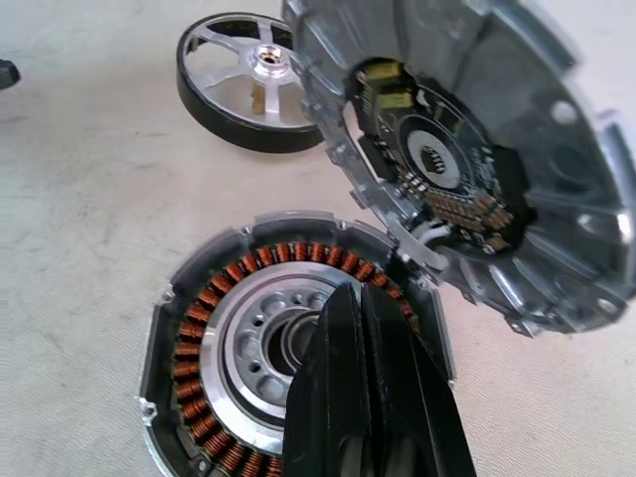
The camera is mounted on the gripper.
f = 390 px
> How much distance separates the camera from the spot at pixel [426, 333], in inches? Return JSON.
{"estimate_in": 4.7}
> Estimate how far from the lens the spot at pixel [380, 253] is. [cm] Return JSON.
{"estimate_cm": 13.2}
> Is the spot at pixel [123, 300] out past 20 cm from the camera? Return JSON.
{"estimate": false}
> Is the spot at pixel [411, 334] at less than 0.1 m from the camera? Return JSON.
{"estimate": true}
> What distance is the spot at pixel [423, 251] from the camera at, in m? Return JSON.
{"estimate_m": 0.109}
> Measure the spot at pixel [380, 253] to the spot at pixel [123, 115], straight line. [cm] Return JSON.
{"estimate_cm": 16.0}
